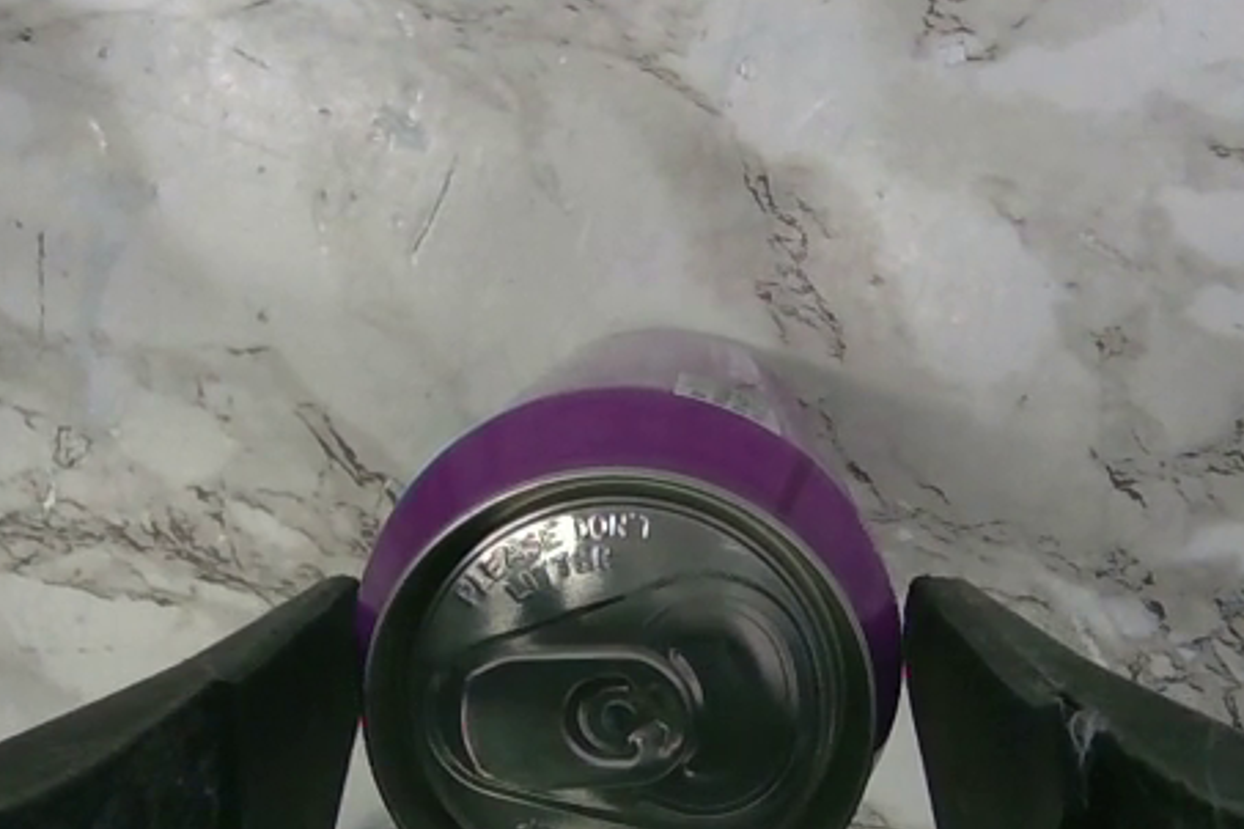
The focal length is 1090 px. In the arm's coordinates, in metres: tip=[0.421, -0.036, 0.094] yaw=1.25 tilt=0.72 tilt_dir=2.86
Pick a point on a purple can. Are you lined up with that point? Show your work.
Purple can: at (627, 720)
Spot straight below the gripper: (636, 596)
Offset right in the picture ≈ 0.001 m
Offset up in the picture ≈ -0.003 m
Picture right, in the arm's axes = (cos(yaw), sin(yaw)) = (cos(1.25), sin(1.25)) = (0.315, 0.949)
Picture up, in the arm's axes = (-sin(yaw), cos(yaw)) = (-0.949, 0.315)
Move = offset right × picture right + offset up × picture up = 0.001 × (0.315, 0.949) + (-0.003) × (-0.949, 0.315) = (0.003, 0.000) m
New position = tip + move = (0.421, -0.036) + (0.003, 0.000) = (0.424, -0.036) m
Distance to move = √(0.003² + 0.000²) = 0.003 m
Lined up (within 0.02 m)? 0.003 < 0.02, so yes
